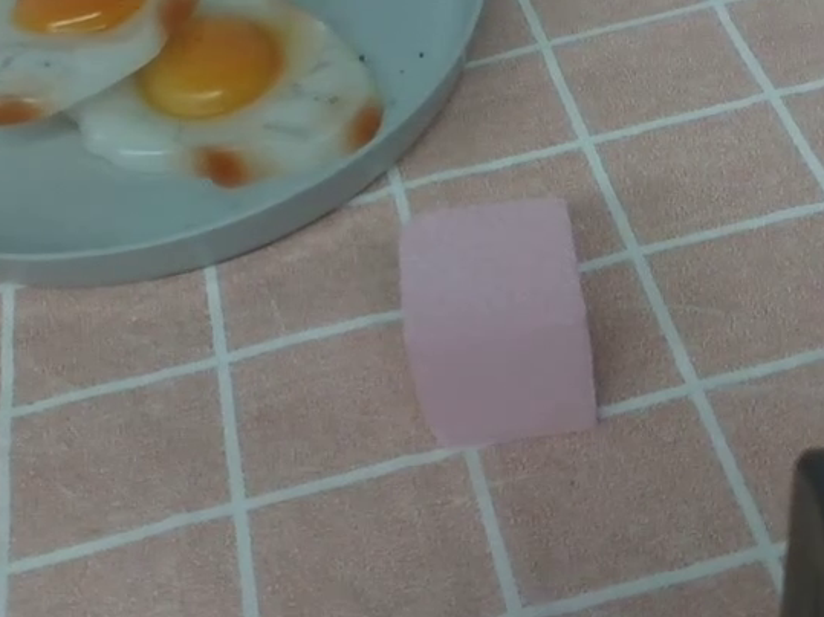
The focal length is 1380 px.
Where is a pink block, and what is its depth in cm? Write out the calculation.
Pixel: (493, 301)
Edges: (478, 207), (512, 438)
Size in pixels = √((512 - 478)² + (438 - 207)²) = 233 px
True size ≈ 4.7 cm
Depth = focal length · true size / size in pixels = 1380 · 4.7 / 233 = 27.8 cm
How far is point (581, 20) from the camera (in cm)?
37.5
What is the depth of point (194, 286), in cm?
32.5
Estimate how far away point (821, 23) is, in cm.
36.1
